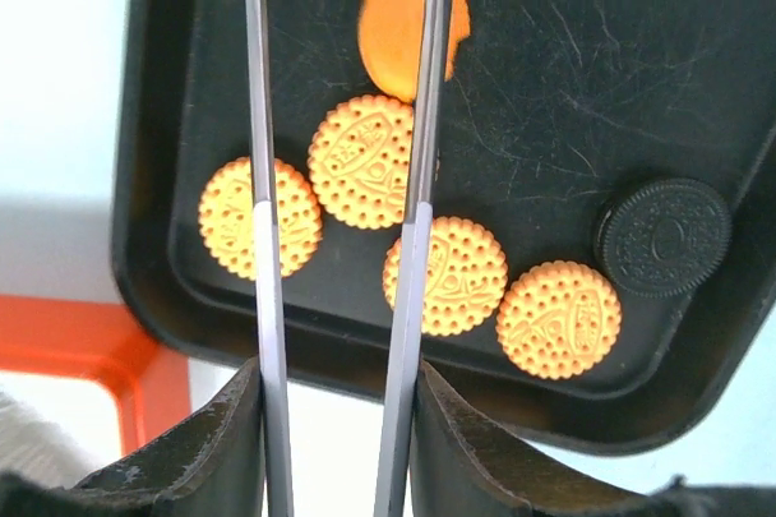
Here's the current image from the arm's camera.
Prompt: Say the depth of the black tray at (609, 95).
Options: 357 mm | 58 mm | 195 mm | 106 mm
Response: 195 mm

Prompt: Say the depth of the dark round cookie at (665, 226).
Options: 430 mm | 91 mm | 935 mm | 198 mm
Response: 198 mm

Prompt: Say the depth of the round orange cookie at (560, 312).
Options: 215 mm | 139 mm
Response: 215 mm

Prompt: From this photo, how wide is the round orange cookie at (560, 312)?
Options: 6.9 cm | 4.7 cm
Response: 4.7 cm

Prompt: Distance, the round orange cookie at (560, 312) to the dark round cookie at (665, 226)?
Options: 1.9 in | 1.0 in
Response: 1.9 in

